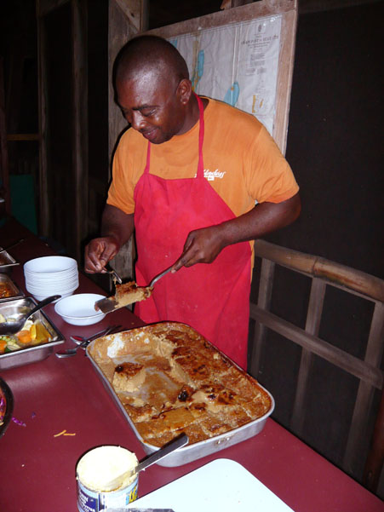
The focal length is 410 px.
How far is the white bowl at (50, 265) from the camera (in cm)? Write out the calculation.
Opposite edges: (23, 266), (77, 262)
Actual span across the view ≈ 31.1 cm
Span in the image = √((77 − 23)² + (266 − 262)²) = 54 px
Distance from the camera = focal length × actual span ÷ span in the image = 410 × 31.1 ÷ 54 = 236.1 cm
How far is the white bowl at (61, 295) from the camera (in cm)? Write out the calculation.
Opposite edges: (31, 296), (75, 290)
Actual span across the view ≈ 22.7 cm
Span in the image = √((75 − 31)² + (296 − 290)²) = 44 px
Distance from the camera = focal length × actual span ÷ span in the image = 410 × 22.7 ÷ 44 = 211.5 cm
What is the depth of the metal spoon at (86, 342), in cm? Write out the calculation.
Opposite edges: (58, 358), (117, 325)
Actual span across the view ≈ 27.5 cm
Span in the image = √((117 − 58)² + (358 − 325)²) = 68 px
Distance from the camera = focal length × actual span ÷ span in the image = 410 × 27.5 ÷ 68 = 165.8 cm
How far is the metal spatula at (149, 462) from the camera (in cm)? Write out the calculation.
Opposite edges: (107, 489), (187, 436)
Actual span across the view ≈ 22.9 cm
Span in the image = √((187 − 107)² + (489 − 436)²) = 96 px
Distance from the camera = focal length × actual span ÷ span in the image = 410 × 22.9 ÷ 96 = 97.8 cm
